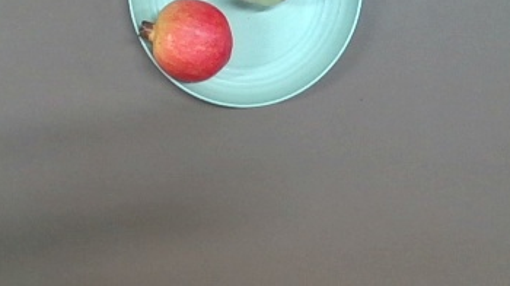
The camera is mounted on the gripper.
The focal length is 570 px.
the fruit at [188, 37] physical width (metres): 0.073
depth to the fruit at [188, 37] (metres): 0.503
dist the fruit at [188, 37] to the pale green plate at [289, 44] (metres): 0.117
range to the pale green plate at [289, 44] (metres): 0.569
